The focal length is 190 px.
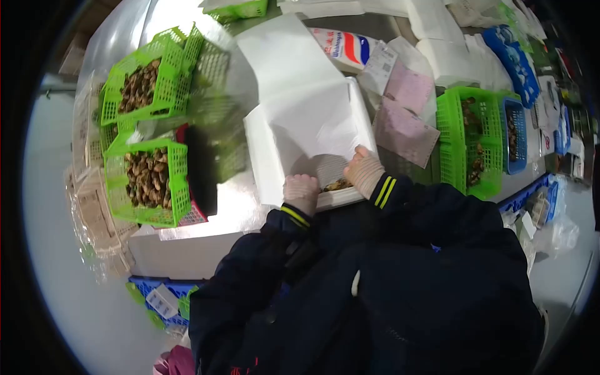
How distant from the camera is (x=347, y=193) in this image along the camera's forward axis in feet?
1.57

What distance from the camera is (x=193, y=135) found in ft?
1.62

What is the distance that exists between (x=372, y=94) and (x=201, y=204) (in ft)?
2.04

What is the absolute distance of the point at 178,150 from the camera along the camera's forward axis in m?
0.38

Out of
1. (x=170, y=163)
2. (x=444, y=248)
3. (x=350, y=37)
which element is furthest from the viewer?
(x=350, y=37)

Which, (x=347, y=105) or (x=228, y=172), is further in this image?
(x=228, y=172)

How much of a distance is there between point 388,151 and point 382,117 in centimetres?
10.8

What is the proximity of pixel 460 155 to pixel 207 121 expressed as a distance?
0.75 m

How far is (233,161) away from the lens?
542 mm

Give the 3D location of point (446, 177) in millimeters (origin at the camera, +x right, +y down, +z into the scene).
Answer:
(433, -33, 520)

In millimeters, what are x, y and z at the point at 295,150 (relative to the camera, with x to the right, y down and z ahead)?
(-47, -91, 469)

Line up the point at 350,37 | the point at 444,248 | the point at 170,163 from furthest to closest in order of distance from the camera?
1. the point at 350,37
2. the point at 170,163
3. the point at 444,248

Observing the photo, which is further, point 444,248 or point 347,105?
point 347,105

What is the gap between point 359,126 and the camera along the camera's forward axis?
433 millimetres

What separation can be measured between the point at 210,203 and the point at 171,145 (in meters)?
0.25

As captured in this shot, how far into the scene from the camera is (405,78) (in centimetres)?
48.7

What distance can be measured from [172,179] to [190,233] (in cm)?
33.6

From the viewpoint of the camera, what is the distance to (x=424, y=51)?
17.11 inches

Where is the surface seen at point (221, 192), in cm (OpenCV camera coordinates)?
(-29.6, 1.7, 56.5)

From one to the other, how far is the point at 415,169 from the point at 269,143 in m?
0.46

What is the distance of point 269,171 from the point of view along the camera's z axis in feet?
1.57

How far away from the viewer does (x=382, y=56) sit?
43.5 centimetres
